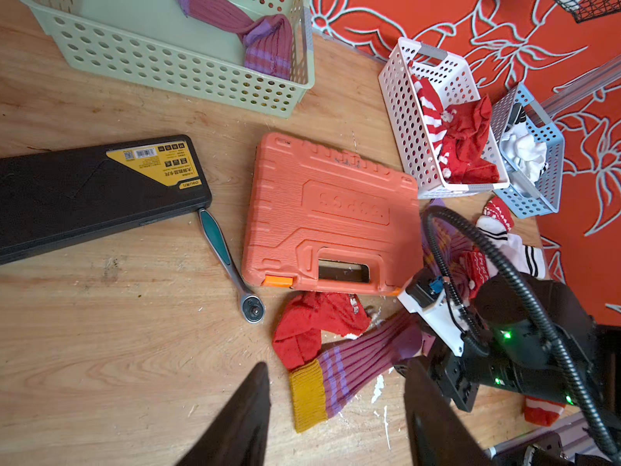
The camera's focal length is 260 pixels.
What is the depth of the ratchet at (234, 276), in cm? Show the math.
Physical size ~ 14.7 cm
Edges: (199, 210), (259, 322)
Size in the image = sqrt((259 - 199)**2 + (322 - 210)**2) = 127 px
Distance from the camera = focal length * physical size / size in the image = 260 * 14.7 / 127 = 30.1 cm
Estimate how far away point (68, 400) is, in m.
0.240
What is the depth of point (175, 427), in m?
0.268
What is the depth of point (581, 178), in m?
0.701
